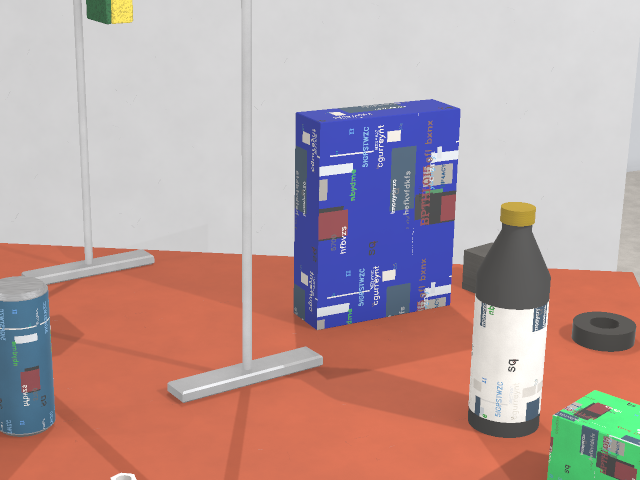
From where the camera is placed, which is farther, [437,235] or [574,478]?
[437,235]

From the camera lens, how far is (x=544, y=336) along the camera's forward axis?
42.13 inches

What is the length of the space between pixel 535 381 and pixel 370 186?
1.031 ft

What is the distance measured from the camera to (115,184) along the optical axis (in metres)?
1.733

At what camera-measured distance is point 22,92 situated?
67.06 inches

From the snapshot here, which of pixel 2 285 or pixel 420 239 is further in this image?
pixel 420 239

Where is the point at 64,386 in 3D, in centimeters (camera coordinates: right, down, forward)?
(-24.6, 14.1, 116.9)

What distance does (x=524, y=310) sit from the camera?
3.429 ft

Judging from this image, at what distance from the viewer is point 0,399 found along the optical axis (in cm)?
105.9

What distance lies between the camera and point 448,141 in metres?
1.323

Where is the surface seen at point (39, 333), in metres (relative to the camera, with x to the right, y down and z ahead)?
(-0.241, 0.080, 1.046)

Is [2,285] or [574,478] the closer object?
[574,478]

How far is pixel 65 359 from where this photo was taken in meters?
1.229

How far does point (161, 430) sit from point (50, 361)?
0.116 metres

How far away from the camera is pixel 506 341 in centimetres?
105.5

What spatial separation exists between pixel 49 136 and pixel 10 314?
0.732 meters

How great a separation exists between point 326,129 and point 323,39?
1.395 ft

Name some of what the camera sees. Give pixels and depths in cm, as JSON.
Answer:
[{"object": "box", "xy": [374, 210], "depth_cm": 130.3}, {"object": "can", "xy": [25, 357], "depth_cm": 104.4}]
